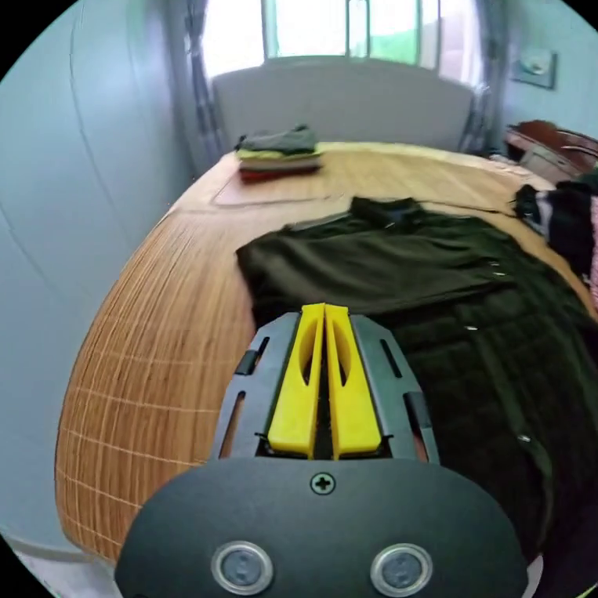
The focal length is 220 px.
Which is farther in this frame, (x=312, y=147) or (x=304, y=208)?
(x=312, y=147)

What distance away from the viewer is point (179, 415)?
243mm

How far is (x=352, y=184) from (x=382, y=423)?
29.37 inches

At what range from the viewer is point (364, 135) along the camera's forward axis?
165.9 cm

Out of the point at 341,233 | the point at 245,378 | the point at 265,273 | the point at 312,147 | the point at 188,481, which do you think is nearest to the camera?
the point at 188,481

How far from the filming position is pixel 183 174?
5.561 feet

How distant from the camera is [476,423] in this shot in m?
0.183

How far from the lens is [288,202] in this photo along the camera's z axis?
1.961ft

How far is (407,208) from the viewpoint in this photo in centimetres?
48.4

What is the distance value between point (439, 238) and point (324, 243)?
0.853ft

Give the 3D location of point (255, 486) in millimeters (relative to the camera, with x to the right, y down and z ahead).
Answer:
(-12, 46, 43)

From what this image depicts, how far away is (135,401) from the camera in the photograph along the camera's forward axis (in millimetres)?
248

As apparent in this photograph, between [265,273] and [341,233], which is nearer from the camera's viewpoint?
[265,273]

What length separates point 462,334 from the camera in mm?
266

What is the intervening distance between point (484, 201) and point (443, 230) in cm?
42.0

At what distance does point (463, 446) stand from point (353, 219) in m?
0.473

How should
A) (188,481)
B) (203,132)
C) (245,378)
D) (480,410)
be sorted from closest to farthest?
(188,481) < (245,378) < (480,410) < (203,132)

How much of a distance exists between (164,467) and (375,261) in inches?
17.66

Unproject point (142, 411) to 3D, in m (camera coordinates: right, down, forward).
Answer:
(-0.223, 0.151, 0.240)

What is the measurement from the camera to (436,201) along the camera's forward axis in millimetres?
571

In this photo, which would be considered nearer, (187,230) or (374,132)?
(187,230)

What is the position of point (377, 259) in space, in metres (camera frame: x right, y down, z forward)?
(0.141, -0.074, 0.382)

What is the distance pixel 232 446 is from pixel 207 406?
9.33 inches
